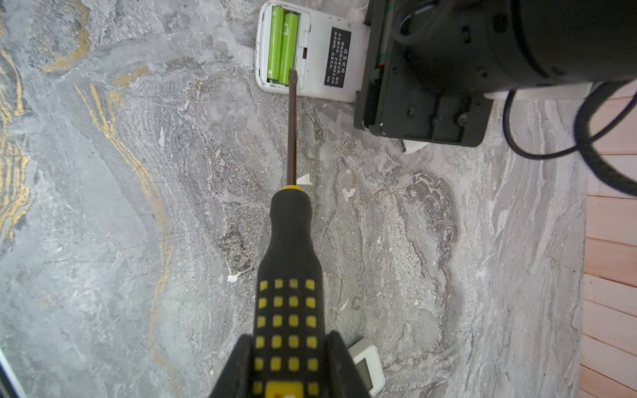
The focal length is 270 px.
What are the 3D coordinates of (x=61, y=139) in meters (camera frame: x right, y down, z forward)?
(-0.154, -0.034, 0.143)

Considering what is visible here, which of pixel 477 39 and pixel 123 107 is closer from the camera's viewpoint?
pixel 477 39

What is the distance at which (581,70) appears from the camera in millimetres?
86

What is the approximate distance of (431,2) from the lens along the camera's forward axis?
0.373 feet

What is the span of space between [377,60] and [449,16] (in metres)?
0.047

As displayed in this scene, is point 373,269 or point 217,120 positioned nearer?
point 217,120

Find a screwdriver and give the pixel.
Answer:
(289, 251)

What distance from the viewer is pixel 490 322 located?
400mm

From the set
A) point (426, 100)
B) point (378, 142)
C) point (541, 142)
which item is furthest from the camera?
point (541, 142)

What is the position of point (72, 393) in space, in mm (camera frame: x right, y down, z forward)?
(-165, 123, 162)

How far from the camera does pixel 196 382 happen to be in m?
0.204

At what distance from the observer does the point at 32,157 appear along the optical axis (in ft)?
0.449

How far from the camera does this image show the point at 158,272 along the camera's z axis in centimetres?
18.0

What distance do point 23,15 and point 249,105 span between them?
0.133m

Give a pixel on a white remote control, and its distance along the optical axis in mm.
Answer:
(319,69), 201 mm

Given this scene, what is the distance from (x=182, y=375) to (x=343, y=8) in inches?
12.00

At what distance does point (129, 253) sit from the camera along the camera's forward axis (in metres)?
0.169

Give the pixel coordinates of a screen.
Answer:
(363, 364)

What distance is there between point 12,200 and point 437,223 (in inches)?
14.13

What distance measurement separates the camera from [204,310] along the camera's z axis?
7.87 inches
